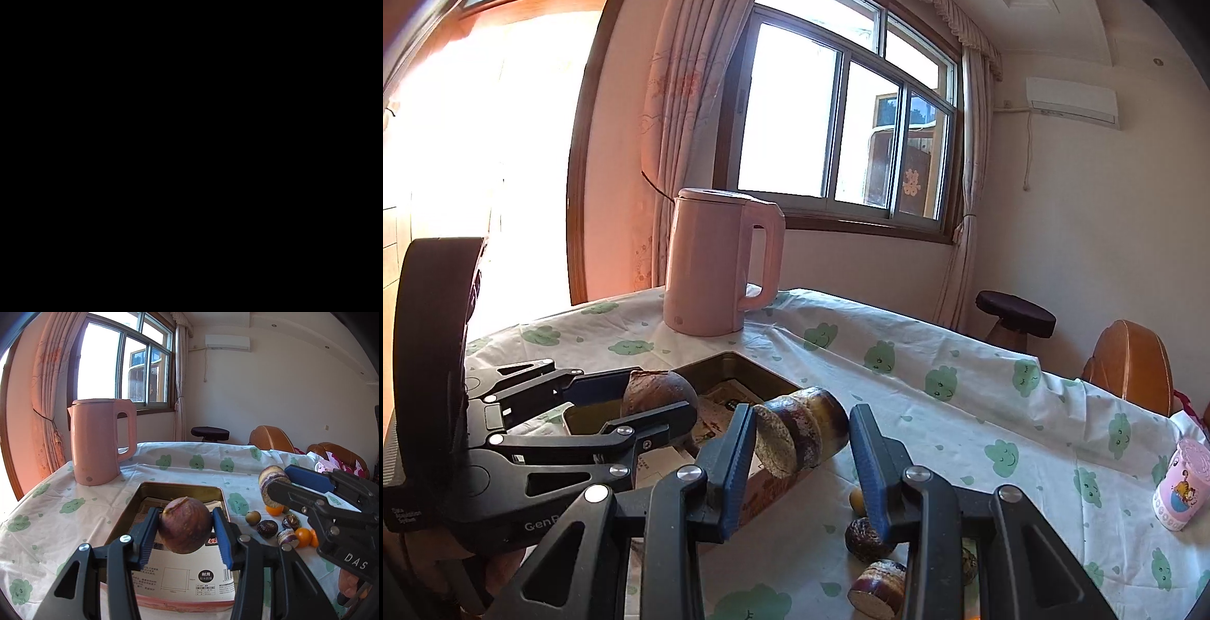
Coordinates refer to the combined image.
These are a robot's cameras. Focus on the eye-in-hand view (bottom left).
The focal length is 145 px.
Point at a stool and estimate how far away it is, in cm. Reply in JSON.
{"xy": [210, 433], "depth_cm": 199.6}
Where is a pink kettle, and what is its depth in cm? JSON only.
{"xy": [102, 442], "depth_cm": 30.3}
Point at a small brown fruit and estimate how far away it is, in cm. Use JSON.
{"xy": [253, 517], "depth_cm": 22.2}
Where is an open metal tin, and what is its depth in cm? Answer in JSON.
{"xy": [128, 509], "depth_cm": 19.8}
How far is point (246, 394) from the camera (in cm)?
204.1
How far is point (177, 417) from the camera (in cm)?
226.5
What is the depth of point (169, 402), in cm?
213.9
